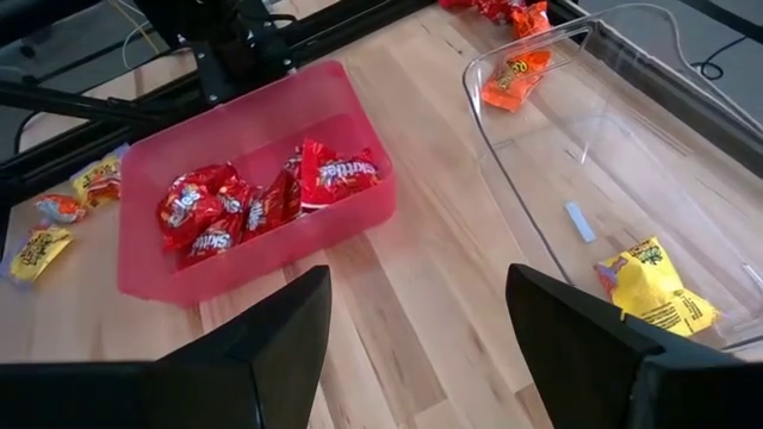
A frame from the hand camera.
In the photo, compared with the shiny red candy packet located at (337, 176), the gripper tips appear lower.
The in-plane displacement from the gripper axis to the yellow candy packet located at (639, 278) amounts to 16.9 centimeters right and 8.4 centimeters down.
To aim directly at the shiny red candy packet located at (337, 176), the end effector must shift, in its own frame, down.
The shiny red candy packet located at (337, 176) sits 28.9 centimeters from the gripper's fingertips.
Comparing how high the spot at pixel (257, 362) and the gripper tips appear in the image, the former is lower.
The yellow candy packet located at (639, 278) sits 23.8 centimeters from the gripper's fingertips.
